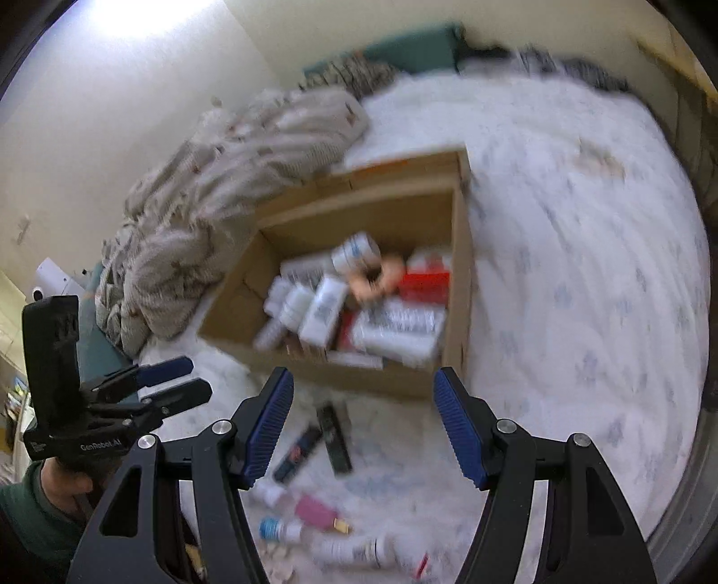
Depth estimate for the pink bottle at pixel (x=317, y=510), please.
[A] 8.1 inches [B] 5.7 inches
A
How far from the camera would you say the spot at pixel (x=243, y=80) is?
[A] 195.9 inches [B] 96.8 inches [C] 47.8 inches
C
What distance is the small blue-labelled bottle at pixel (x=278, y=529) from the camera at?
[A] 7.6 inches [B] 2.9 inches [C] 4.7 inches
A
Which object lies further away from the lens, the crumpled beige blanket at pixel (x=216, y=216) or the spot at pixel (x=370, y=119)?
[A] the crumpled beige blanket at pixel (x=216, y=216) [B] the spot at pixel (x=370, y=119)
B
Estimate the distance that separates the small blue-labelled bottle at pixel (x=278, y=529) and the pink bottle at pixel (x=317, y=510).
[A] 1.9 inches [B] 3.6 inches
A
